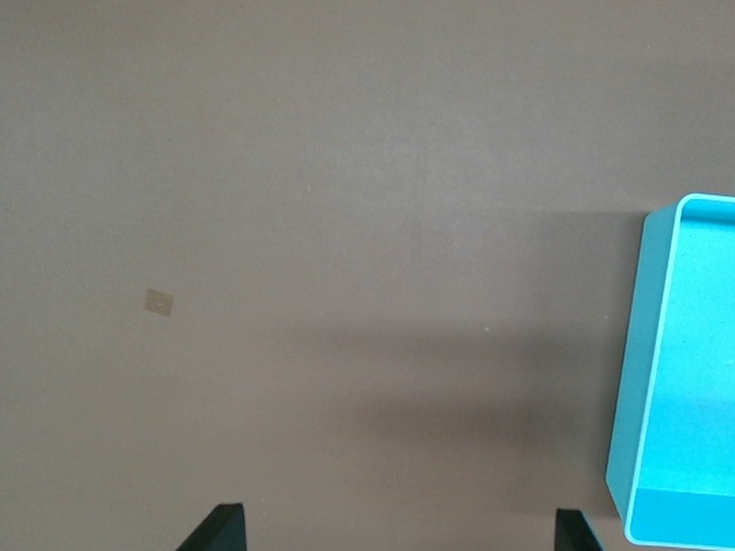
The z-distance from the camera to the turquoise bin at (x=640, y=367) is 0.499 m.
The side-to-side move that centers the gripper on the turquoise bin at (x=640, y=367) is 0.204 m right.
